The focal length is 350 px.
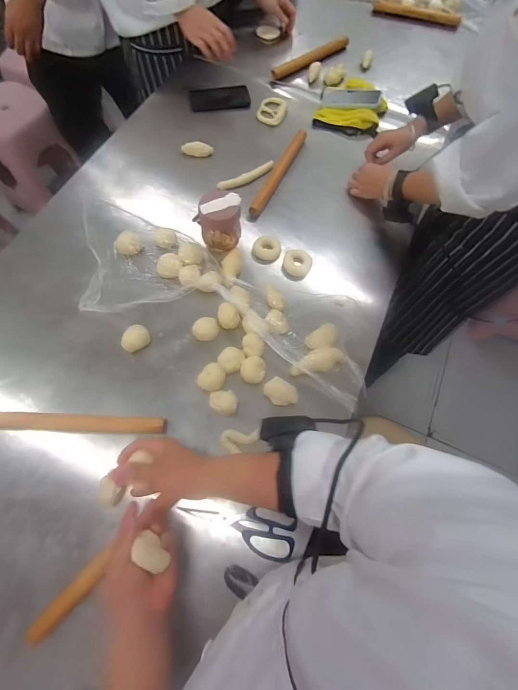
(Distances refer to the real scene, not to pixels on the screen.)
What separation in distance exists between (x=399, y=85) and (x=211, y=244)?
31.92 inches

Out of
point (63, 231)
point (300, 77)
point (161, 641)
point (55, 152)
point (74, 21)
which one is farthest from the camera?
point (55, 152)

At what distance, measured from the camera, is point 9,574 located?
1.645 feet

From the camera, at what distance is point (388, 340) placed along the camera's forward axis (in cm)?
101.2

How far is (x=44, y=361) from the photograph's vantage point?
654mm

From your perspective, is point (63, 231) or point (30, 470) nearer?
point (30, 470)

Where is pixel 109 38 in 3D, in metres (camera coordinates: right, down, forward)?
(-0.495, -1.013, 1.152)

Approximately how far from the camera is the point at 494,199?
0.545m

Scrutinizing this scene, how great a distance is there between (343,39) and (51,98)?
3.559 ft

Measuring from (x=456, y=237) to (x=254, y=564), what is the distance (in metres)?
0.724

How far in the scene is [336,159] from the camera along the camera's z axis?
2.983ft

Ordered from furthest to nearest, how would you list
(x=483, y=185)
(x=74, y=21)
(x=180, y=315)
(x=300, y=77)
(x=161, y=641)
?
1. (x=74, y=21)
2. (x=300, y=77)
3. (x=180, y=315)
4. (x=483, y=185)
5. (x=161, y=641)

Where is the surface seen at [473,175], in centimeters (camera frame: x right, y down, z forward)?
(33.4, -26.3, 54.3)

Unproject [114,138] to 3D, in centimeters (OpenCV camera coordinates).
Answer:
(-36.3, -51.9, 87.5)

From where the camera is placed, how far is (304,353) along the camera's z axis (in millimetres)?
651

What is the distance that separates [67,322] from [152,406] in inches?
9.83

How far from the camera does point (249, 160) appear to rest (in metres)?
0.900

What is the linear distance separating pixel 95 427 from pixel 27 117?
1.397 meters

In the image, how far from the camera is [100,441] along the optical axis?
59.3 centimetres

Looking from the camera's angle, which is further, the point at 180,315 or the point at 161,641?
the point at 180,315

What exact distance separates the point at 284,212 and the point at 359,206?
0.186 metres

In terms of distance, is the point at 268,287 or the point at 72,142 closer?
the point at 268,287

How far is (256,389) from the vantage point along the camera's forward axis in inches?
25.66
